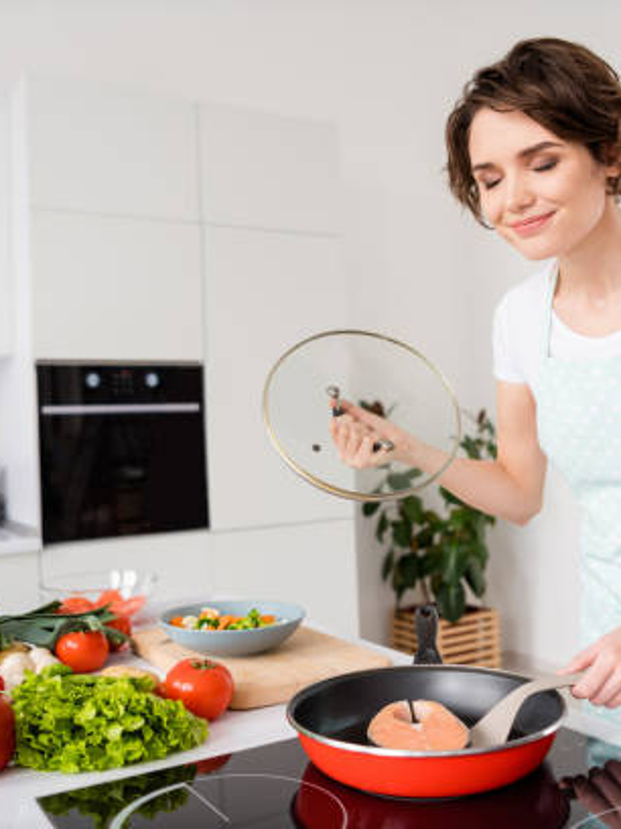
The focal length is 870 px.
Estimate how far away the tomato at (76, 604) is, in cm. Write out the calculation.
Edge pixels: (60, 605), (98, 605)
True size ≈ 6.7 cm
Size in the image = 98 − 60 = 38 px
Depth = focal length × true size ÷ size in the image = 870 × 6.7 ÷ 38 = 153.4 cm
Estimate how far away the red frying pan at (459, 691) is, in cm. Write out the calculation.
Edge pixels: (287, 709), (567, 709)
True size ≈ 31.4 cm
Size in the image = 567 − 287 = 280 px
Depth = focal length × true size ÷ size in the image = 870 × 31.4 ÷ 280 = 97.6 cm
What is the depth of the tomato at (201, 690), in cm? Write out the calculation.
Edge pixels: (169, 668), (230, 707)
True size ≈ 9.4 cm
Size in the image = √((230 − 169)² + (707 − 668)²) = 72 px
Depth = focal length × true size ÷ size in the image = 870 × 9.4 ÷ 72 = 113.6 cm
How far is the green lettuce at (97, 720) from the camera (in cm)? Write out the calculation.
Edge pixels: (14, 723), (208, 723)
True size ≈ 22.1 cm
Size in the image = 208 − 14 = 194 px
Depth = focal length × true size ÷ size in the image = 870 × 22.1 ÷ 194 = 99.1 cm
